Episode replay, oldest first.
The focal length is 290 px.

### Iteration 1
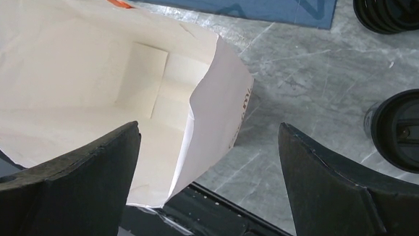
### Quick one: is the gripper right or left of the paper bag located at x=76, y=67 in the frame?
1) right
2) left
1


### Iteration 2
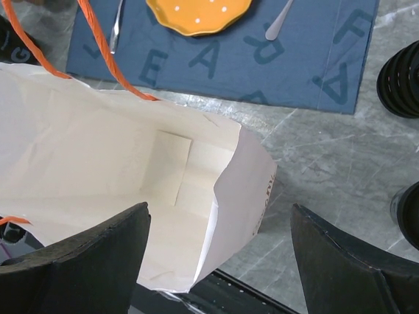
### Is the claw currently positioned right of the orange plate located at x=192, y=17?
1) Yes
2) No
1

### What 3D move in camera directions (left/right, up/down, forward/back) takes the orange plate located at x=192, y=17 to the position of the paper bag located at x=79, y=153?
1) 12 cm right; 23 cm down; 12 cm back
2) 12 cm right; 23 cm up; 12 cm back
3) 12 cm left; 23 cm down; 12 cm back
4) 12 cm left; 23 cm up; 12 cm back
3

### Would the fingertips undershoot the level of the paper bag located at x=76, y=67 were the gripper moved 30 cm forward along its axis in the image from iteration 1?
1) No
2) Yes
1

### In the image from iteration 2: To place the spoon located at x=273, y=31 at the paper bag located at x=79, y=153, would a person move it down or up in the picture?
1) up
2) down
2

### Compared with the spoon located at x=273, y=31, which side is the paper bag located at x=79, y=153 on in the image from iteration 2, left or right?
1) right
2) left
2

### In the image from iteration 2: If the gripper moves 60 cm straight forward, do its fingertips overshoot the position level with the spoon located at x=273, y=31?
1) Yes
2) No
1

